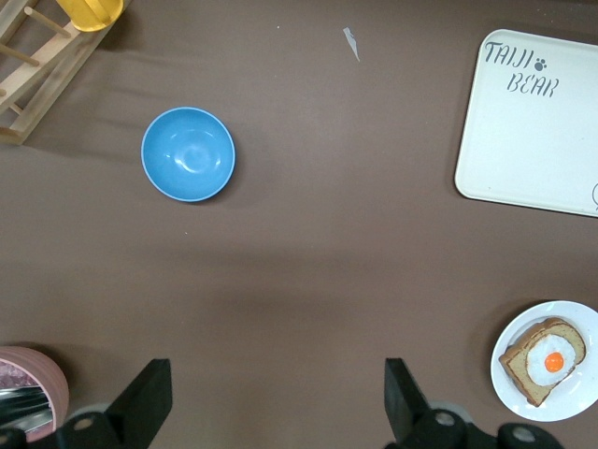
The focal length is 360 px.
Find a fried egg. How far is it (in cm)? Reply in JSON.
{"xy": [551, 357], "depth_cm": 61.7}
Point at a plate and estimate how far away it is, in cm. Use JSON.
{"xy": [574, 395], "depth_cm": 64.6}
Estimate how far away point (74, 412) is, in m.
0.63
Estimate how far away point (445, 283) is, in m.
0.62
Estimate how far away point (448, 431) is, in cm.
9.7
